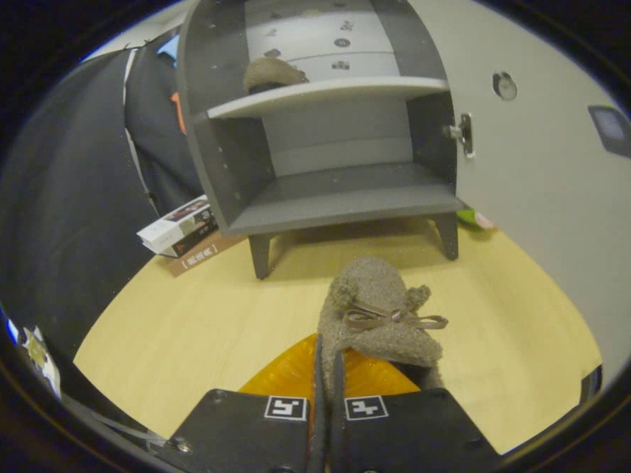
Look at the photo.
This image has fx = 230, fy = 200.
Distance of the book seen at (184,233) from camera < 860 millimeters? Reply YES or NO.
YES
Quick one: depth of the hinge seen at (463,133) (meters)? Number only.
0.203
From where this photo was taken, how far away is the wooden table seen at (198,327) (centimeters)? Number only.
28.8
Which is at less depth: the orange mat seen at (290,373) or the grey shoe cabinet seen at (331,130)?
orange mat
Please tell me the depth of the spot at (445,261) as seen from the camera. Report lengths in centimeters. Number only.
33.2
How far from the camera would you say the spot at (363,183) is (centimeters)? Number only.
37.6
